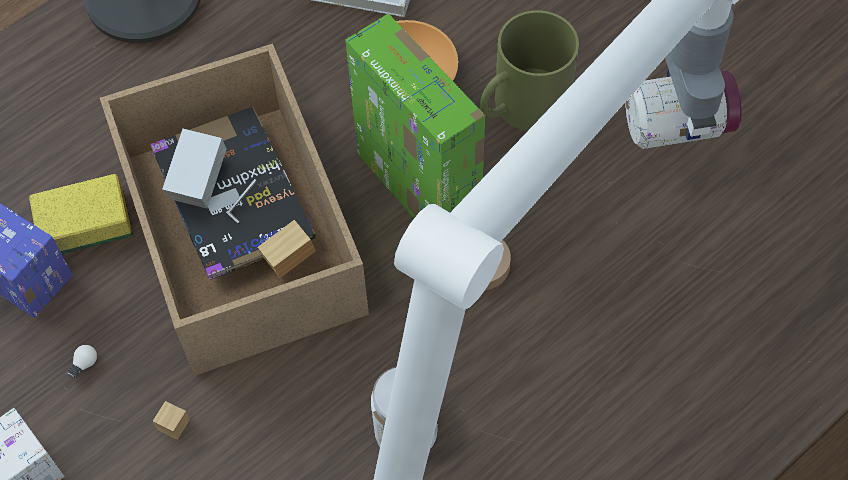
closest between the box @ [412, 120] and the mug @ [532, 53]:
box
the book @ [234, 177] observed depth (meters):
1.53
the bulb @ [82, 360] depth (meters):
1.47
